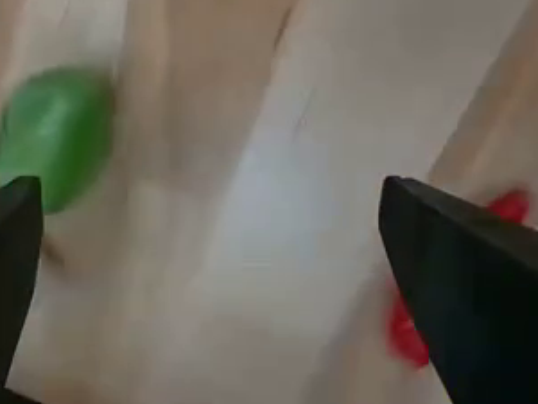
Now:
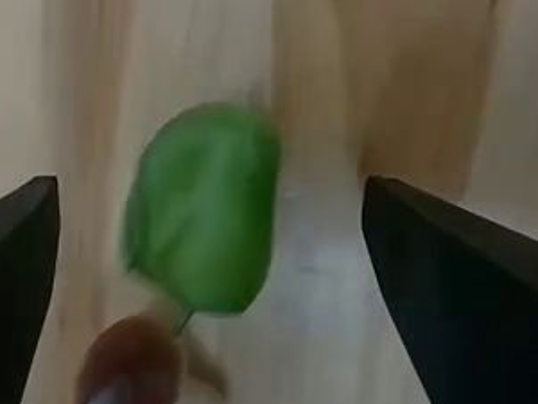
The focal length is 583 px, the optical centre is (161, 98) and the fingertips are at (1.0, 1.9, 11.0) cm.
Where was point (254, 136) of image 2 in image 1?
[85, 100]
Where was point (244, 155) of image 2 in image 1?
[76, 110]
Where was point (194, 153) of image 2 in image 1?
[43, 102]
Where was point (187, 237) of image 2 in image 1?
[29, 156]
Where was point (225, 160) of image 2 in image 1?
[61, 112]
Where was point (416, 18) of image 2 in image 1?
[223, 41]
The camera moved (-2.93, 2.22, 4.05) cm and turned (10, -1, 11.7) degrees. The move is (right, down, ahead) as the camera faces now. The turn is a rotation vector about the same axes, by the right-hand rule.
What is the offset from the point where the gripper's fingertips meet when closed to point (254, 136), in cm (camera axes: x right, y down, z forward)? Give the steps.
Match in image 1: (85, 100)
Lens distortion: small
With the camera's turn undone = (85, 100) rotated by (-10, 1, -11.7) degrees = (106, 217)
Parallax in x = 106 - 254 = -148 px
Pixels from centre = 106 - 161 = -55 px
Depth = (focal length × move right - pixels from centre × move ahead) / parallax = (583 × (-2.93) - (-55) × 4.05) / (-148) = (-1708.19 - (-222.75)) / (-148) = -1485.44 / (-148) = 10.0 cm
Right of the camera = (x - centre x) × depth / focal length = (254 - 161) × 10.0 / 583 = 1.6 cm
Down from the camera = (y - centre y) × depth / focal length = (136 - 98) × 10.0 / 583 = 0.7 cm
From the fingertips = (right, down, depth) - fingertips = (1.6, 0.7, 10.0) - (1.0, 1.9, 11.0) = (0.6, -1.2, -1.0) cm
Between the fingers? maybe
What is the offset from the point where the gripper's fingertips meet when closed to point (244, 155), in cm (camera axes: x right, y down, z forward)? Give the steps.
Match in image 1: (76, 110)
Lens distortion: small
With the camera's turn undone = (76, 110) rotated by (-10, 1, -11.7) degrees = (99, 229)
Parallax in x = 99 - 244 = -145 px
Pixels from centre = 99 - 161 = -62 px
Depth = (focal length × move right - pixels from centre × move ahead) / parallax = (583 × (-2.93) - (-62) × 4.05) / (-145) = (-1708.19 - (-251.1)) / (-145) = -1457.09 / (-145) = 10.0 cm
Right of the camera = (x - centre x) × depth / focal length = (244 - 161) × 10.0 / 583 = 1.4 cm
Down from the camera = (y - centre y) × depth / focal length = (155 - 98) × 10.0 / 583 = 1.0 cm
From the fingertips = (right, down, depth) - fingertips = (1.4, 1.0, 10.0) - (1.0, 1.9, 11.0) = (0.4, -0.9, -1.0) cm
Between the fingers? maybe
